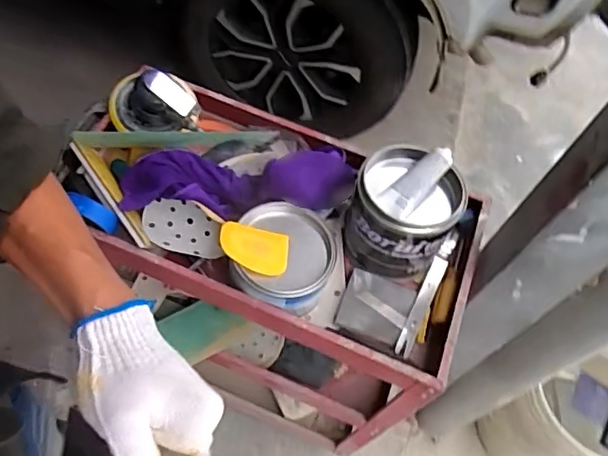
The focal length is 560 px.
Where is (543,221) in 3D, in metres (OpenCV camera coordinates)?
(0.295, -0.008, 0.714)

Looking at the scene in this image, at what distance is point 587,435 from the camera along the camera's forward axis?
1287 millimetres

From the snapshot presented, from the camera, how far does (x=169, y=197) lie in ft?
2.612

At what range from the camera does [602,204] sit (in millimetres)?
650

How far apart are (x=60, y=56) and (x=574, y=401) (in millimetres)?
1956

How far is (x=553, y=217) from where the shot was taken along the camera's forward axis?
26.95 inches

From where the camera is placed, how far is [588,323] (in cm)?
85.7

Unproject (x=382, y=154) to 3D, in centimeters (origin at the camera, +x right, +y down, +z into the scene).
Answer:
(11.7, -11.0, 84.8)

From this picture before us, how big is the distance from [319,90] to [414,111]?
57.6 centimetres

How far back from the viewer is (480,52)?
1651 mm

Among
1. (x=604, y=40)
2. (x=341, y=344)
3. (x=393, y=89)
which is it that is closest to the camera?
(x=341, y=344)

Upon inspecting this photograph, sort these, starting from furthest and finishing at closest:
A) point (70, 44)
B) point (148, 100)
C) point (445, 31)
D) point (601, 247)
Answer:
1. point (70, 44)
2. point (445, 31)
3. point (148, 100)
4. point (601, 247)

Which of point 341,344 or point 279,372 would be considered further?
point 279,372

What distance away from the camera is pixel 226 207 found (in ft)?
2.750

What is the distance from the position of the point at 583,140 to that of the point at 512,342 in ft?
1.353

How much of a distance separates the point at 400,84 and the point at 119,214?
3.394 feet

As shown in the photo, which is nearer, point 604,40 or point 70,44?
point 70,44

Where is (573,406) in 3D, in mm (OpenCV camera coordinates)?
(615, 409, 1331)

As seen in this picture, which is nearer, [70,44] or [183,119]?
[183,119]

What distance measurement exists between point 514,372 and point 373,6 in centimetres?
90.6

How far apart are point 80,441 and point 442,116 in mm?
1945

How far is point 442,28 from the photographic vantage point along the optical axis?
1.436 m

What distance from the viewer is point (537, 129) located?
2094 millimetres
